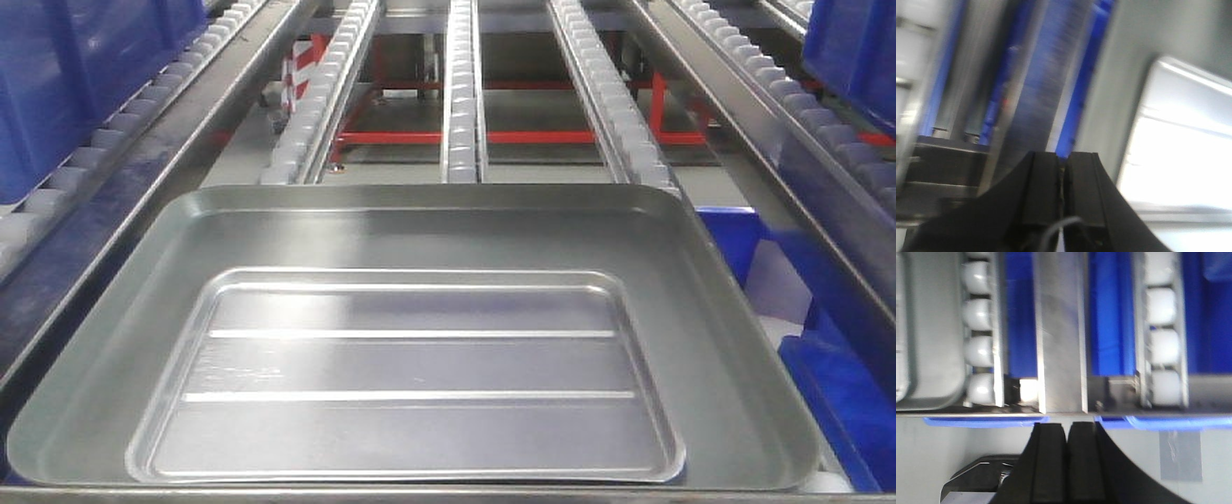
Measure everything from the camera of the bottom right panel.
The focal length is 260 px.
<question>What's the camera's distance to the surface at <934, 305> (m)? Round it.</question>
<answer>0.24 meters.</answer>
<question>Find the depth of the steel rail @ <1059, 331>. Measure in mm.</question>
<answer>223 millimeters.</answer>
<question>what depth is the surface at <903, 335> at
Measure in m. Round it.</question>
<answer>0.23 meters.</answer>
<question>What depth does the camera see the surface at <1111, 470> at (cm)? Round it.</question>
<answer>8 centimeters.</answer>
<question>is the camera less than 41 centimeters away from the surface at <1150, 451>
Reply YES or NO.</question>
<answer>NO.</answer>
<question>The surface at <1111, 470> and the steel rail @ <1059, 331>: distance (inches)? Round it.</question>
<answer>6 inches.</answer>
